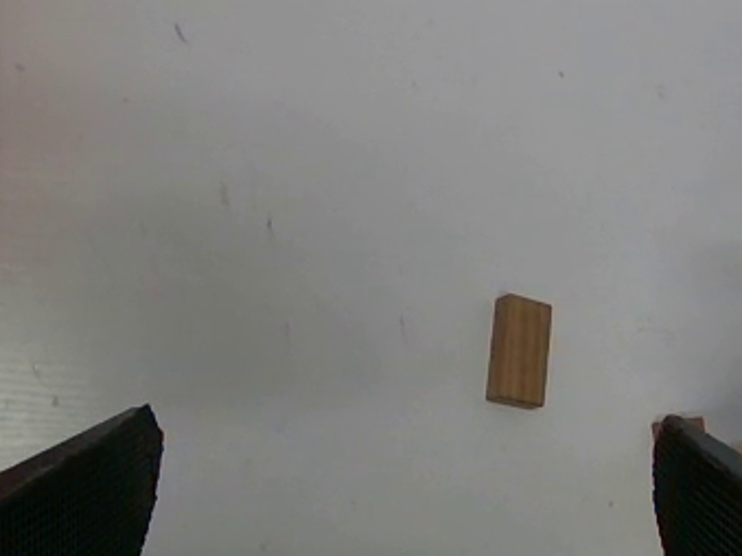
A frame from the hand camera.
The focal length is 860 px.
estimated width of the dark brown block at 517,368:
0.032 m.
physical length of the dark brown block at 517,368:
0.061 m.
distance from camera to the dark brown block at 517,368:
0.476 m.
